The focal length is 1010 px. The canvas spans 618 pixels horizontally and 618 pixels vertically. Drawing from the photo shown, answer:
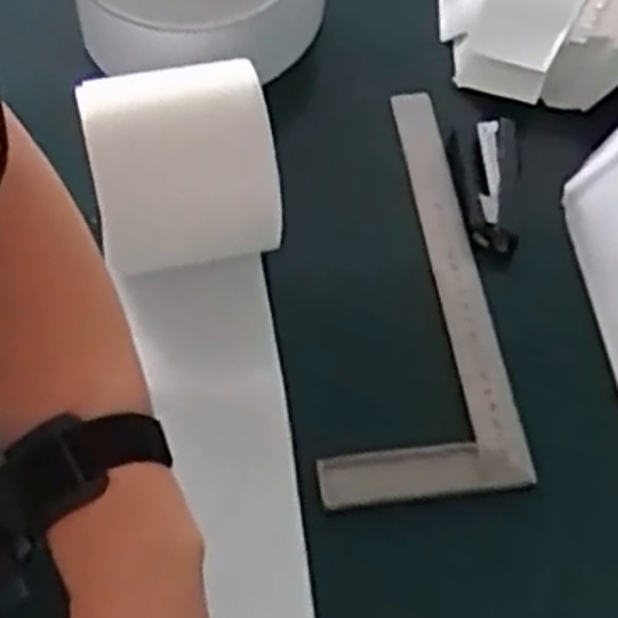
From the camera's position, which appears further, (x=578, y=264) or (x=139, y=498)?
(x=578, y=264)

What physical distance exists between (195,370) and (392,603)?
0.184m

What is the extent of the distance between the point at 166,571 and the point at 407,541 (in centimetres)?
20.5

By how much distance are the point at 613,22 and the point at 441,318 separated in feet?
0.825

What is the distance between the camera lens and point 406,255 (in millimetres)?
677

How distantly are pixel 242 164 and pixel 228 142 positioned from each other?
1.5 centimetres

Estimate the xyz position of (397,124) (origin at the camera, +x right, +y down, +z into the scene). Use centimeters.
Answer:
(6.5, -13.5, 73.3)

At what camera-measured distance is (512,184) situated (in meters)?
0.754

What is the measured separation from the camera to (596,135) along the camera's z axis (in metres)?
0.714

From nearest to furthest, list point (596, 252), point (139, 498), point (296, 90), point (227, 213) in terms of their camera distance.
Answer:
1. point (139, 498)
2. point (227, 213)
3. point (596, 252)
4. point (296, 90)

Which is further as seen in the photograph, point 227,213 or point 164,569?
point 227,213

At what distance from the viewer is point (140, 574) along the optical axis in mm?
400

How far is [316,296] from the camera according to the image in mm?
670

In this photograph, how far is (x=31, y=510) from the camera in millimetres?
405

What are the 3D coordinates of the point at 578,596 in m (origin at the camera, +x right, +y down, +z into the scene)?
(0.148, 0.159, 0.571)

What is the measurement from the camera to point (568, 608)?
0.568 meters

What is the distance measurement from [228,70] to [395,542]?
293 millimetres

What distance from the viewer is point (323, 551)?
57.0 centimetres

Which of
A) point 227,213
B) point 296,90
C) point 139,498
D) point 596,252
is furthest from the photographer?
point 296,90

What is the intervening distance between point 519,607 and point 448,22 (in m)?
0.451

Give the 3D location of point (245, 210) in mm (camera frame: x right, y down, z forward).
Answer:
(-38, -59, 593)

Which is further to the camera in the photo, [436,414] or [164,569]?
[436,414]

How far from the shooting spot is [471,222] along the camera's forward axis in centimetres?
67.3
